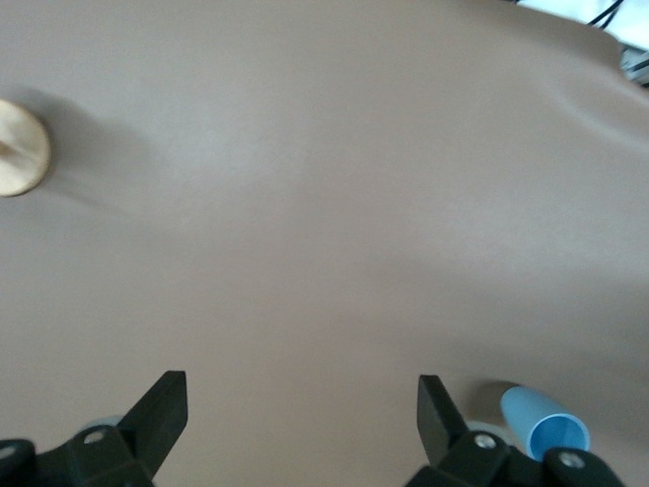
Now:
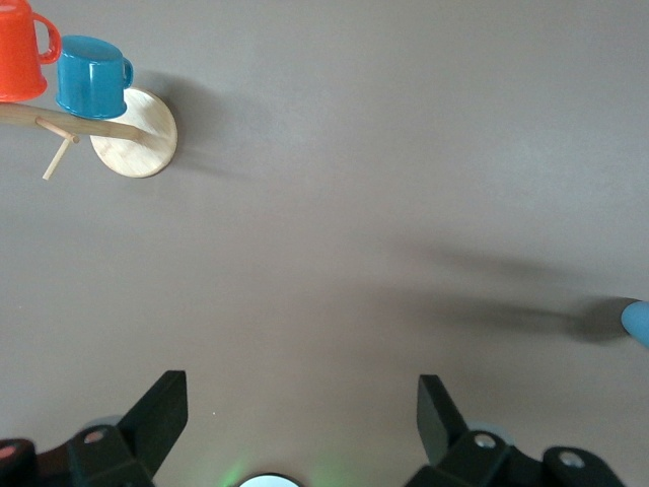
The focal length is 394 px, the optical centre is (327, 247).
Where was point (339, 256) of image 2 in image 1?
[211, 304]
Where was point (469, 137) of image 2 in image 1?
[356, 196]
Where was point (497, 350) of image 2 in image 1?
[373, 424]
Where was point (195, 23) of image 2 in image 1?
[81, 45]
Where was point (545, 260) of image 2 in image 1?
[428, 332]
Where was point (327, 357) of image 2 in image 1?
[189, 413]
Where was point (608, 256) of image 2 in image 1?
[493, 335]
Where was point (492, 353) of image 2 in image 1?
[368, 427]
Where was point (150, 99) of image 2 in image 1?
[20, 115]
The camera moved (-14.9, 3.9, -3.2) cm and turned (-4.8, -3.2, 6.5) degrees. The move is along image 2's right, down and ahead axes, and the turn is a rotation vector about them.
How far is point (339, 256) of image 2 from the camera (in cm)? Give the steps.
In image 1: (211, 304)
Lens distortion: small
With the camera's turn undone = (211, 304) rotated by (4.8, 3.2, -6.5) degrees = (241, 281)
Parallax in x = 241 - 339 = -98 px
Pixels from centre = 241 - 327 = -86 px
Depth = (focal length * move right - pixels from centre * move ahead) / parallax = (394 * (-14.9) - (-86) * (-3.2)) / (-98) = (-5870.6 - 275.2) / (-98) = -6145.8 / (-98) = 62.7 cm
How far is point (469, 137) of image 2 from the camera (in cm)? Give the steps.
In image 1: (356, 196)
Lens distortion: small
With the camera's turn undone = (356, 196) rotated by (4.8, 3.2, -6.5) degrees = (371, 157)
Parallax in x = 371 - 469 = -98 px
Pixels from centre = 371 - 327 = 44 px
Depth = (focal length * move right - pixels from centre * move ahead) / parallax = (394 * (-14.9) - 44 * (-3.2)) / (-98) = (-5870.6 - (-140.8)) / (-98) = -5729.8 / (-98) = 58.5 cm
